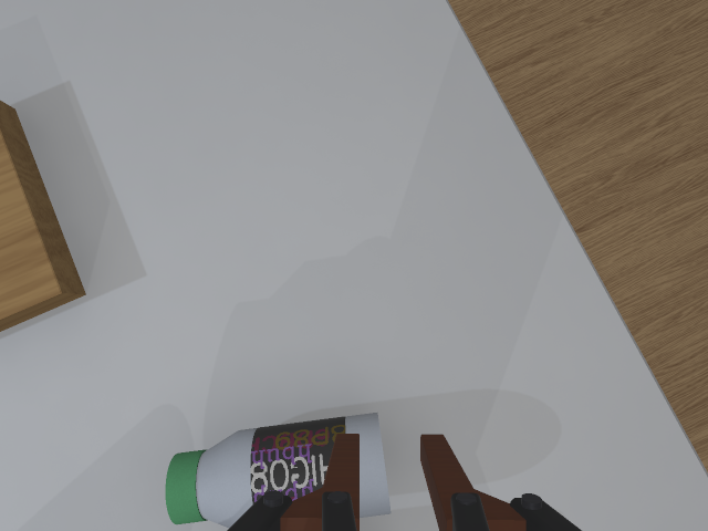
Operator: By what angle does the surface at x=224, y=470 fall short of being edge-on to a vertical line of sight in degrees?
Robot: 54
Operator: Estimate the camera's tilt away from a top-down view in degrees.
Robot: 6
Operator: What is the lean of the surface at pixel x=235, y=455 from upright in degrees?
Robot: 46
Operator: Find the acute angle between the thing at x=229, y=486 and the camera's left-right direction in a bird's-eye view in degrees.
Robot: 7
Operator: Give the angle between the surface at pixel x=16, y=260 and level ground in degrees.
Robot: 0
